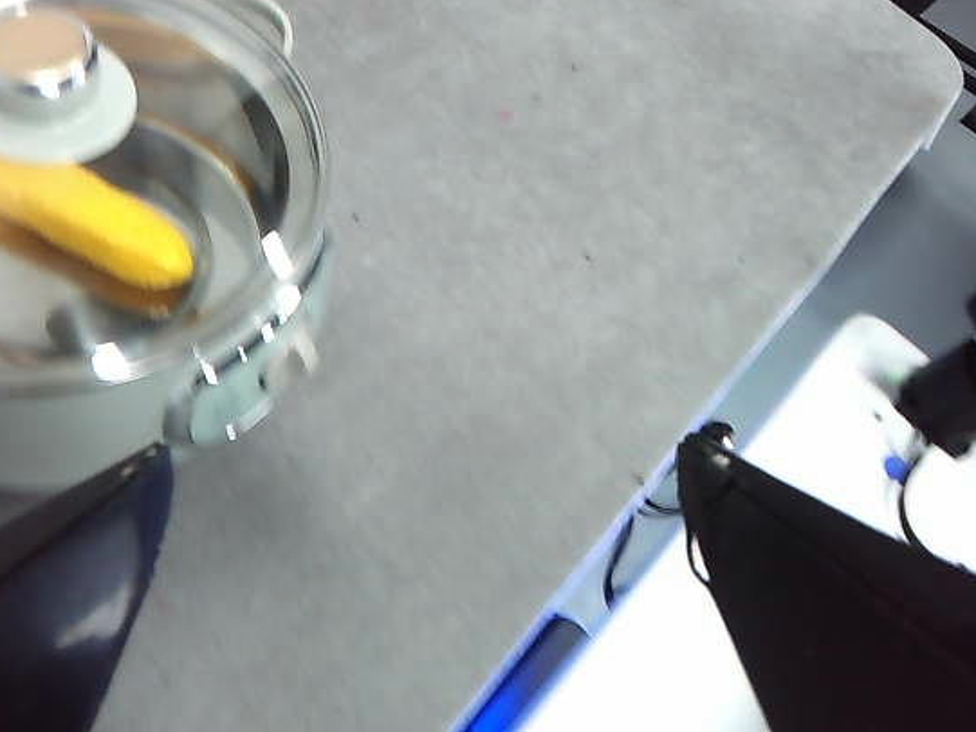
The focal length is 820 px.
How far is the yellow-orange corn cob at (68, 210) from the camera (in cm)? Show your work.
True size ~ 4.3 cm
Opposite edges: (51, 244), (89, 172)
Size in the image = sqrt((89 - 51)**2 + (244 - 172)**2) = 81 px
Depth = focal length * true size / size in the image = 820 * 4.3 / 81 = 43.5 cm
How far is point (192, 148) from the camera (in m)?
0.469
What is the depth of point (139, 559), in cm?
11.8
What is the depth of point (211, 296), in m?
0.440
